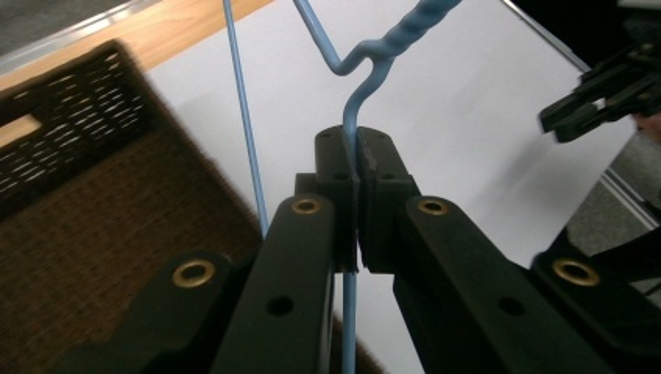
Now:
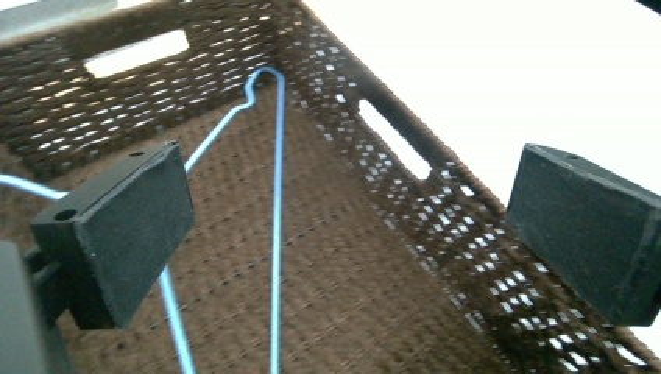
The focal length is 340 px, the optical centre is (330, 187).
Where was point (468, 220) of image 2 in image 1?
hidden
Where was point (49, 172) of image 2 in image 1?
out of view
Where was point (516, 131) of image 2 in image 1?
hidden
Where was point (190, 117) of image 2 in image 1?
[66, 178]
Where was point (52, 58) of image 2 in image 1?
out of view
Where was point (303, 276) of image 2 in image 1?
hidden
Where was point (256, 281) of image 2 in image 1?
hidden
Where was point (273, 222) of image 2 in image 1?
hidden
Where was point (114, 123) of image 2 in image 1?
out of view
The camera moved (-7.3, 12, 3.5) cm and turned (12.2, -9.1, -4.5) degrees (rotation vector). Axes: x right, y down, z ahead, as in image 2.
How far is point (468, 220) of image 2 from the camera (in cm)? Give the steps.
Same point in image 1: hidden, so can't triangulate
Depth ≈ 22.0 cm
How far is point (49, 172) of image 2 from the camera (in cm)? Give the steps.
Same point in image 1: out of view, so can't triangulate
Depth ≈ 30.7 cm
